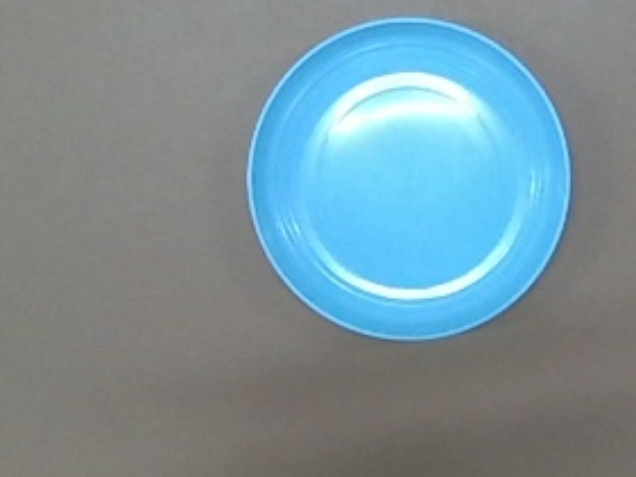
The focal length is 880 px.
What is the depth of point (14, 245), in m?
0.566
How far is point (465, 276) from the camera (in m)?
0.566
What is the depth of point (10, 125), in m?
0.555
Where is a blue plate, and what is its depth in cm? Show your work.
Location: (410, 159)
Edge pixels: (409, 19), (409, 340)
Apparent span = 340 - 19 = 321 px
Real span: about 19.8 cm
Distance from the camera = focal length * real span / apparent span = 880 * 19.8 / 321 = 54.3 cm
